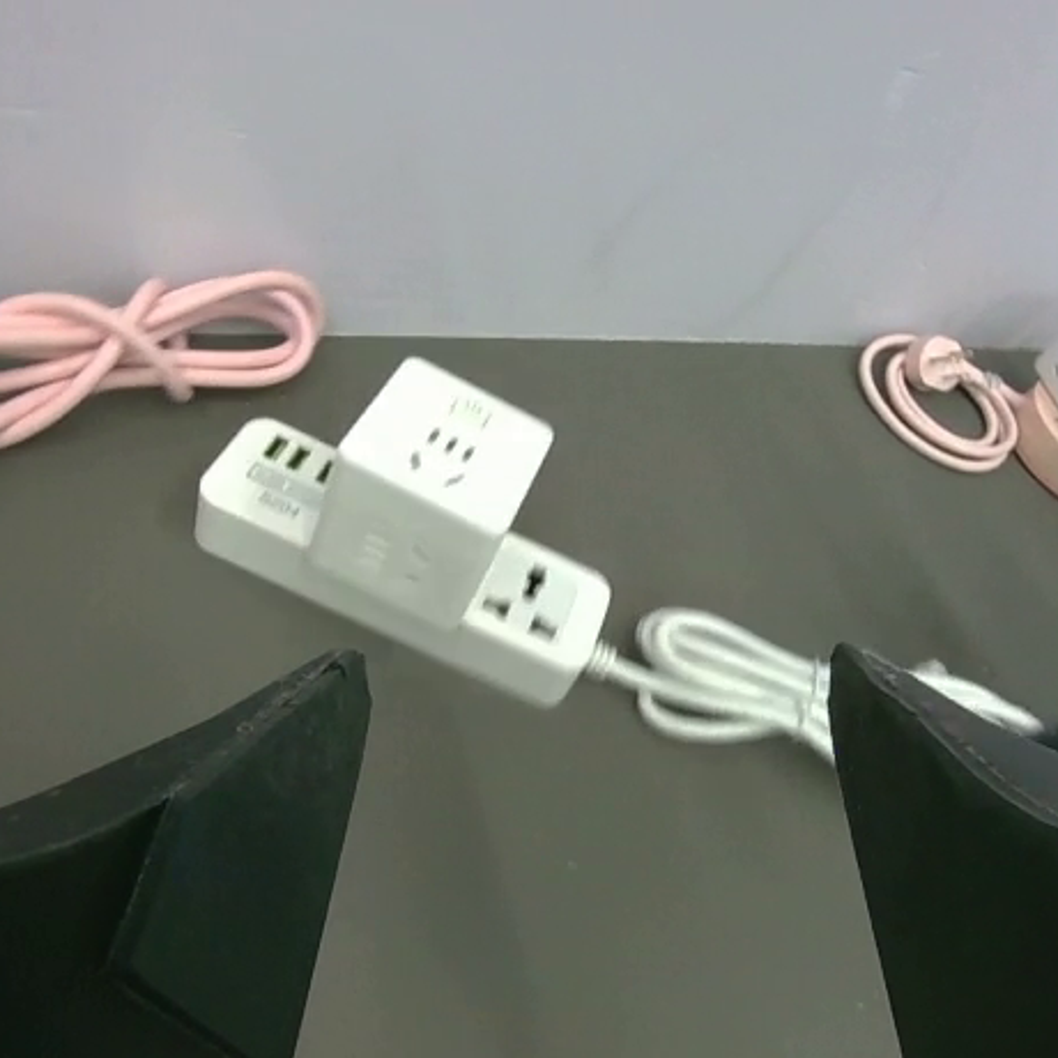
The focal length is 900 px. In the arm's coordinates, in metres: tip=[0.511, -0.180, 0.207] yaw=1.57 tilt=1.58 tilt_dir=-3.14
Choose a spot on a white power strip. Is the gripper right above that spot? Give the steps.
White power strip: pixel (527, 631)
Where the gripper would land: (383, 975)
Gap right in the image ≈ 0.030 m
Gap up in the image ≈ 0.119 m
Image right, in the arm's axes = (cos(yaw), sin(yaw)) = (cos(1.57), sin(1.57)) = (0.001, 1.000)
Image up, in the arm's axes = (-sin(yaw), cos(yaw)) = (-1.000, 0.001)
Move = gap right × image right + gap up × image up = 0.030 × (0.001, 1.000) + 0.119 × (-1.000, 0.001) = (-0.119, 0.030) m
New position = tip + move = (0.511, -0.180) + (-0.119, 0.030) = (0.392, -0.150) m
Distance to move = √((-0.119)² + 0.030²) = 0.123 m
Lined up (within 0.02 m)? 0.123 ≥ 0.02, so no
